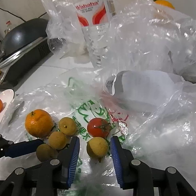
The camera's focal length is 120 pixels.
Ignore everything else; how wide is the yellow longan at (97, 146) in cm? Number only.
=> 2.5
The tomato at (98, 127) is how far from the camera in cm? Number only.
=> 13.9
